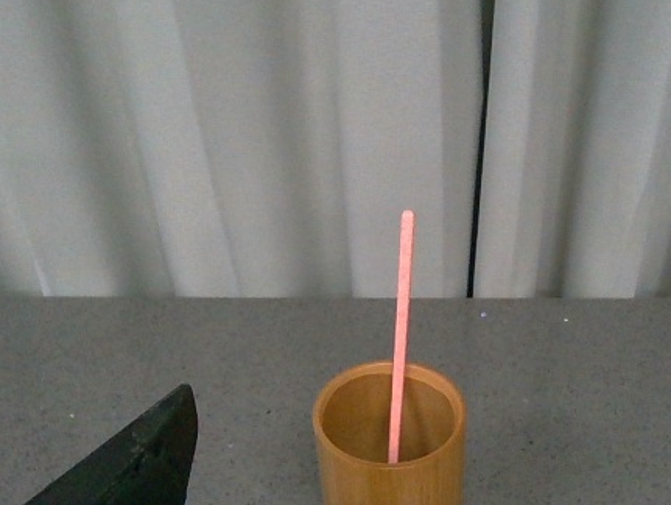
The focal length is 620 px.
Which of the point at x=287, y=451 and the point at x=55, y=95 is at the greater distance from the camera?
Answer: The point at x=55, y=95
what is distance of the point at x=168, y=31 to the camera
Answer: 527mm
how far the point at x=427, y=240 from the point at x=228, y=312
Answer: 215mm
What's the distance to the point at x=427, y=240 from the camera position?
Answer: 609mm
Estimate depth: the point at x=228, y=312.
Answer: 642mm
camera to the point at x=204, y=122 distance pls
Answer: 565mm
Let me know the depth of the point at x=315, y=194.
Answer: 644mm
